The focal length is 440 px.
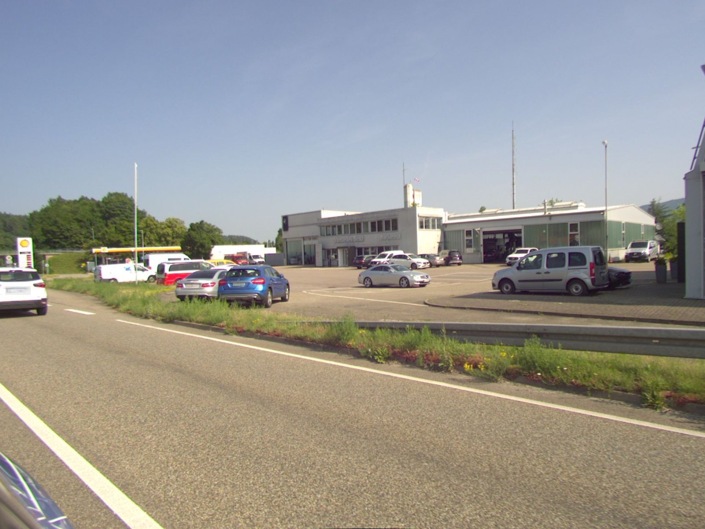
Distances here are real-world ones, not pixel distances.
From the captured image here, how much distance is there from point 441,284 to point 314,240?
43.1m

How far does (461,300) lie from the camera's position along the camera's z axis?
16.1m

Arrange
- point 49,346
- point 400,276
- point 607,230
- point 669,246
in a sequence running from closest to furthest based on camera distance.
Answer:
point 49,346 → point 400,276 → point 607,230 → point 669,246

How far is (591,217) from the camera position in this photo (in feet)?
132

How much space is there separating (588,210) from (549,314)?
44.1 m

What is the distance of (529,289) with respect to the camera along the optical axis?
16.6m

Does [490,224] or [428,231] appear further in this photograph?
[428,231]

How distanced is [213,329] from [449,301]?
8.68 metres

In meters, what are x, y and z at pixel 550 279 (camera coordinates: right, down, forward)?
(7.31, 0.55, 15.94)

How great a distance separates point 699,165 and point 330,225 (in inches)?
1931

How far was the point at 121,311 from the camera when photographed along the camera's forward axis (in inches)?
676

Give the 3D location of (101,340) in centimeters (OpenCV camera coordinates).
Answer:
(-556, 164, 1001)

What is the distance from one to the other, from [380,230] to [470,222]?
1148 cm

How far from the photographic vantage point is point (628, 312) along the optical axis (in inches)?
449

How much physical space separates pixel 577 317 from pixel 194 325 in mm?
9973

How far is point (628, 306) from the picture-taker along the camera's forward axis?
1238cm

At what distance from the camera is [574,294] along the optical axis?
50.6ft

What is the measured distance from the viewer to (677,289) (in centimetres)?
1594

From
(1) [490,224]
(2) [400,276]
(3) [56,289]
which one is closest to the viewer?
(3) [56,289]

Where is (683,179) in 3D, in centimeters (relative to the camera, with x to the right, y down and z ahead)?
(975, -244, 1255)

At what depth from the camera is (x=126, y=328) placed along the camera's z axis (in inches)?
489

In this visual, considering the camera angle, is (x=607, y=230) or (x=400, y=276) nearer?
(x=400, y=276)

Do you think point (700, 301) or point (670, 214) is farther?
point (670, 214)
